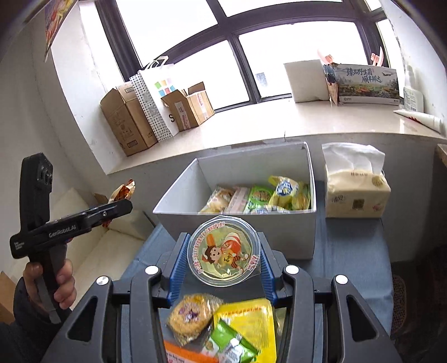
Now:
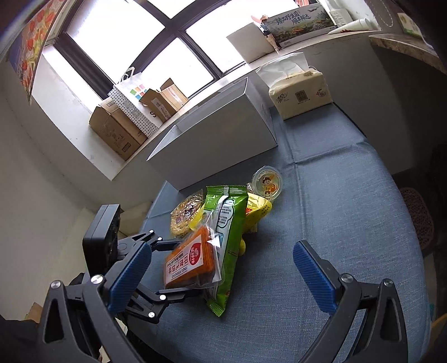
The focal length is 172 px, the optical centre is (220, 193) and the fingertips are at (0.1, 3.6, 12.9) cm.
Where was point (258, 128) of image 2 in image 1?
[305, 240]
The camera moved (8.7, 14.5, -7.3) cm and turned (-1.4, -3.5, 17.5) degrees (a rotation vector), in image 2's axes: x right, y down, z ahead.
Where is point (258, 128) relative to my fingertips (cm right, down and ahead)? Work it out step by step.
Same point in image 1: (305, 240)
Lens distortion: too large to triangulate
Estimated depth ≈ 29.4 cm
Right of the camera ≈ 7.0 cm
Down from the camera ≈ -11.9 cm
From the fingertips = (right, down, depth) − fingertips = (7.0, -11.9, 29.4) − (0.1, 3.6, 12.9) = (6.9, -15.5, 16.5) cm
Between the fingers? no
